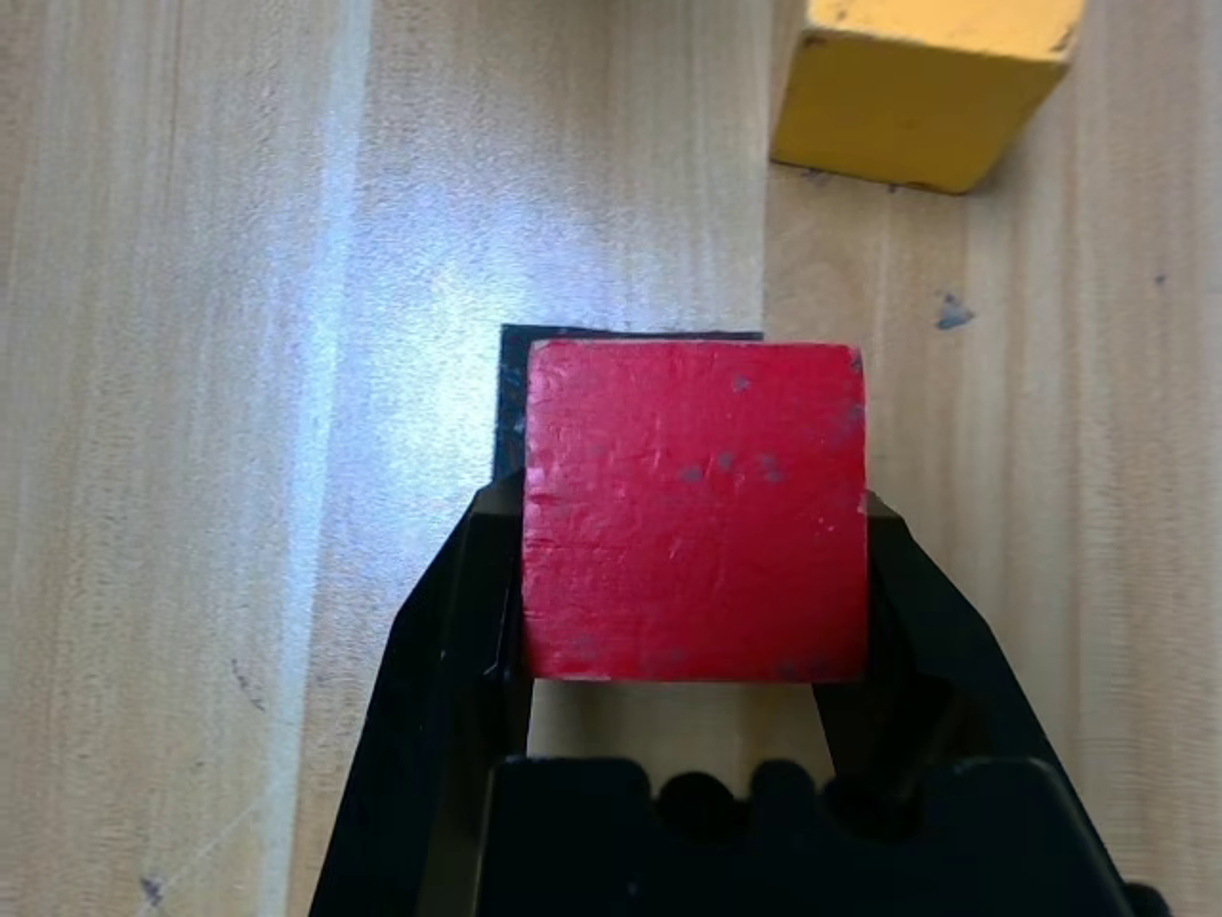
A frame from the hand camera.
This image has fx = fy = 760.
Q: Estimate how far from the lens the red block @ (694, 507) is. Use mm. A rough figure will do.
A: 89 mm
Q: Does the red block @ (694, 507) measure wider than 60 mm across?
A: no
